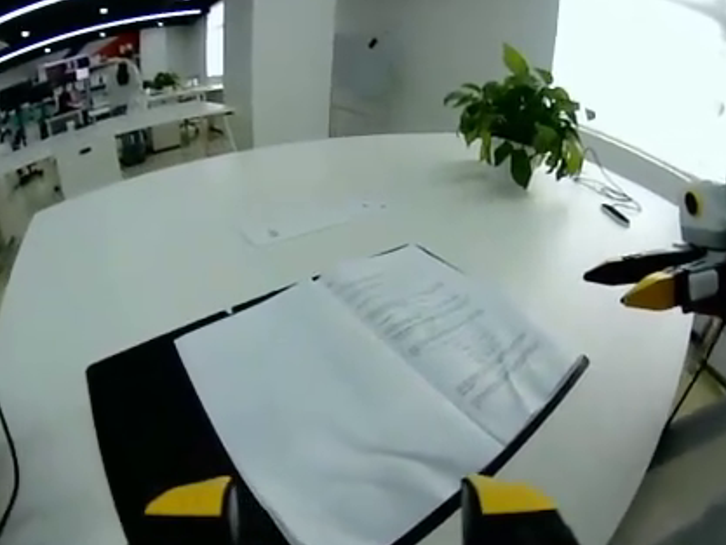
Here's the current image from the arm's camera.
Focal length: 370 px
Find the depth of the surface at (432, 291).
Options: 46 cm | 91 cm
46 cm
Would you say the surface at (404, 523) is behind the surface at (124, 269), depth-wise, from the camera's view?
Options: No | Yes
No
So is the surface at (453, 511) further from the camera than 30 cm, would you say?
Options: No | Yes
No
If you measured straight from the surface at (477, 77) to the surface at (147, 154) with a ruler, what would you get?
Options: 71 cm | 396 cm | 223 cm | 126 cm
396 cm
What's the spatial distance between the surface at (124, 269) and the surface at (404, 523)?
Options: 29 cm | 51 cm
51 cm
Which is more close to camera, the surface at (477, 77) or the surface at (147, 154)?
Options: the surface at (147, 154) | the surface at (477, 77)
the surface at (477, 77)
